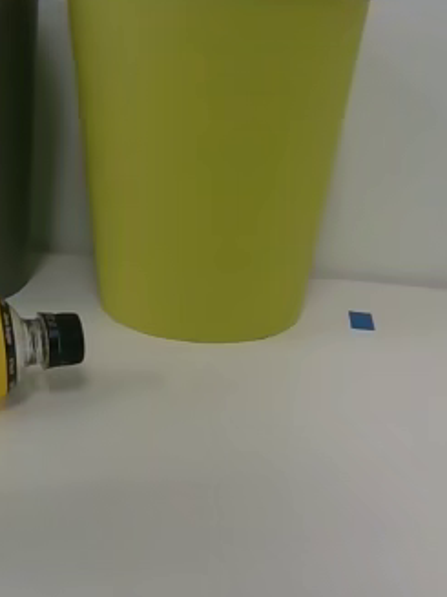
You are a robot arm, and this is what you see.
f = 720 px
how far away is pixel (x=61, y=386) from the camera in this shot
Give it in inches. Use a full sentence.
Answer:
The distance between the lens and pixel (x=61, y=386) is 17.1in.
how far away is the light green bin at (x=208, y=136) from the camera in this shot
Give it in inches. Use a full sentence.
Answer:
The distance between the lens and the light green bin at (x=208, y=136) is 17.8in.
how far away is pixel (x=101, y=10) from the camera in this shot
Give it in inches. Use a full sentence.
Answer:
The distance between the lens and pixel (x=101, y=10) is 17.5in.
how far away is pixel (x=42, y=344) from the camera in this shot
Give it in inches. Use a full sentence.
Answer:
The distance between the lens and pixel (x=42, y=344) is 15.9in.
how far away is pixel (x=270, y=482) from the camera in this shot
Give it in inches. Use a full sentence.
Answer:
The distance between the lens and pixel (x=270, y=482) is 13.8in.
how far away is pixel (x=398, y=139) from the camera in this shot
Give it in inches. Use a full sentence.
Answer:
The distance between the lens and pixel (x=398, y=139) is 24.6in.
